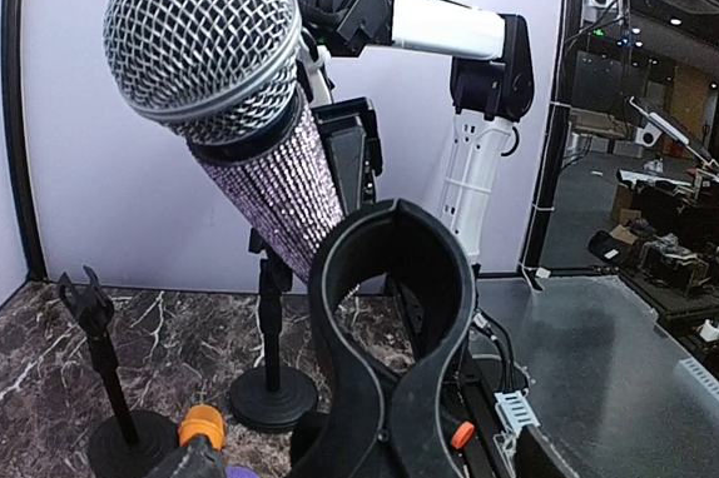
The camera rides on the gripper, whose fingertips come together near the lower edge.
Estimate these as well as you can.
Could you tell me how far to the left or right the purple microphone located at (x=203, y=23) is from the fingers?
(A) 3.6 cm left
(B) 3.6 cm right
A

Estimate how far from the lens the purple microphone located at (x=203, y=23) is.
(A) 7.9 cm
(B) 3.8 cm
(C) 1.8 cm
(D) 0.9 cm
A

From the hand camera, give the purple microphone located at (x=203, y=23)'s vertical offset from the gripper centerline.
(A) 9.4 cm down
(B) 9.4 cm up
B

